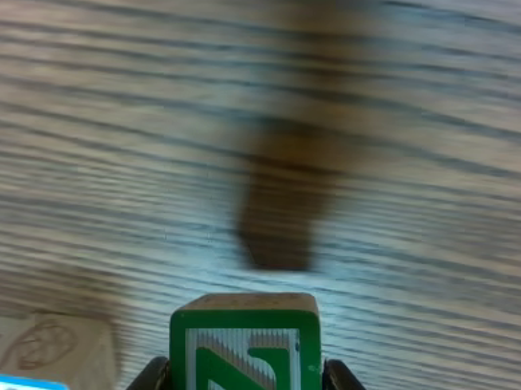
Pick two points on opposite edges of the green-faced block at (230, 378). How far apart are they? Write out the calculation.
Real size ≈ 2.9 cm
Edge pixels: (172, 378), (320, 378)
Apparent size = 320 − 172 = 148 px
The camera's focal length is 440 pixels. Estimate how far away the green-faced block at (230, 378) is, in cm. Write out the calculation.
Distance from the camera = focal length × real size ÷ apparent size = 440 × 2.9 ÷ 148 = 8.6 cm
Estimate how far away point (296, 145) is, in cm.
11.4
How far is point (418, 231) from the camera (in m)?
0.119
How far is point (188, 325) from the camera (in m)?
0.086
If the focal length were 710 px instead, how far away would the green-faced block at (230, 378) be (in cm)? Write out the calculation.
Distance from the camera = focal length × real size ÷ apparent size = 710 × 2.9 ÷ 148 = 13.9 cm
